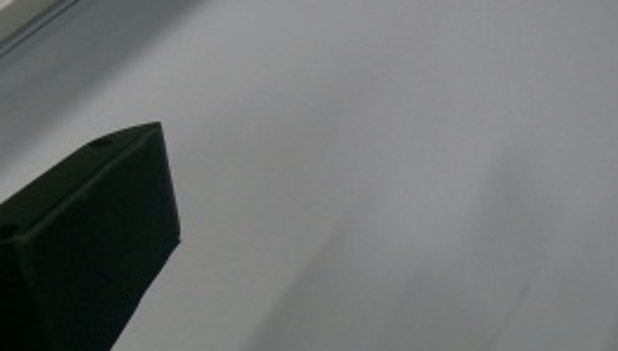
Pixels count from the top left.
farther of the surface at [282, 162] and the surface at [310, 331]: surface at [282, 162]
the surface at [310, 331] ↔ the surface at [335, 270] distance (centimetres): 1.7
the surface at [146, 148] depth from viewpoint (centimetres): 9.0
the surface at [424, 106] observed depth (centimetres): 15.9
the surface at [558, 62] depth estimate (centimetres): 15.9
